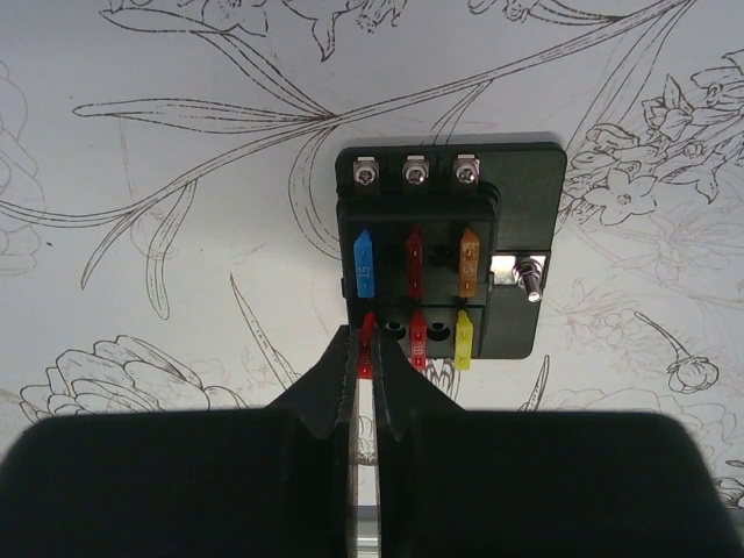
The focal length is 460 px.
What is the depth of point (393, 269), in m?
0.145
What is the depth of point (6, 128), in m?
0.148
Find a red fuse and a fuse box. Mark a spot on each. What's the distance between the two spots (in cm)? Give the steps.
Red fuse: pixel (414, 243), depth ~ 13.6 cm
Fuse box: pixel (445, 226), depth ~ 13.6 cm
Gap across the image ~ 1.1 cm
Depth gap = 13.6 - 13.6 = 0.0 cm
Straight-line distance = sqrt(gap across the image**2 + depth gap**2) = sqrt(1.1**2 + 0.0**2) = 1.1 cm
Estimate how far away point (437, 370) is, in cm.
19.4
